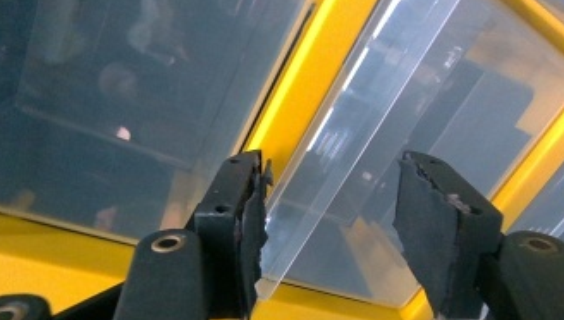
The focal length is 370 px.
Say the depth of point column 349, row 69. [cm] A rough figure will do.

10

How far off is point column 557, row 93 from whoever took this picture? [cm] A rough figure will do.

12

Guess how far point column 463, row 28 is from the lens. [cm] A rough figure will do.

11

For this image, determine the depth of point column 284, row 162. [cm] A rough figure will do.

11

